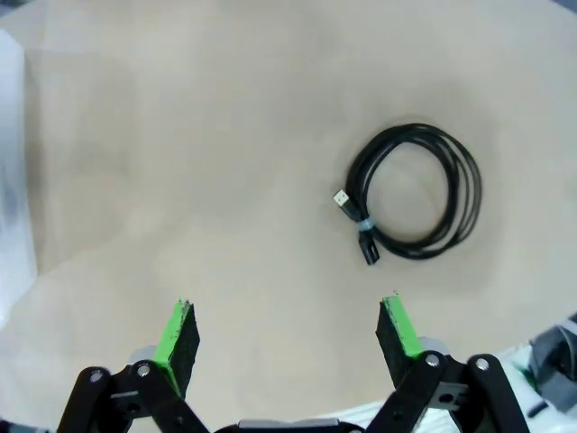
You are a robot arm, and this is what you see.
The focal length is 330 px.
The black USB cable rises 1.8 centimetres from the table.
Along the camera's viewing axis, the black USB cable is 37.3 centimetres out.
